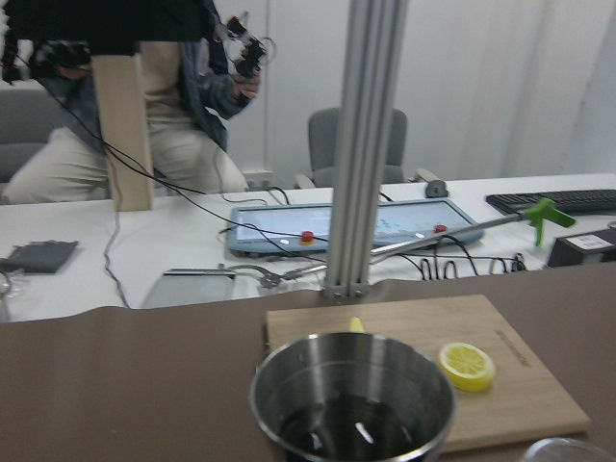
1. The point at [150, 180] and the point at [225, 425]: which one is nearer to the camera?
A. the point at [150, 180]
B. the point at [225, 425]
B.
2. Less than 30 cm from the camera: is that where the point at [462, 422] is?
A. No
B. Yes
A.
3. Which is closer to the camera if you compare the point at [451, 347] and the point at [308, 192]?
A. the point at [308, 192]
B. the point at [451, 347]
B.
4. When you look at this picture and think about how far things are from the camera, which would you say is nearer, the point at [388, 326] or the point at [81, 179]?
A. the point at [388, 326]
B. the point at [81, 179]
A.
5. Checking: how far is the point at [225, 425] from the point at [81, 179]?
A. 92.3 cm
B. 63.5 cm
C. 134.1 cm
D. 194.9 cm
A.
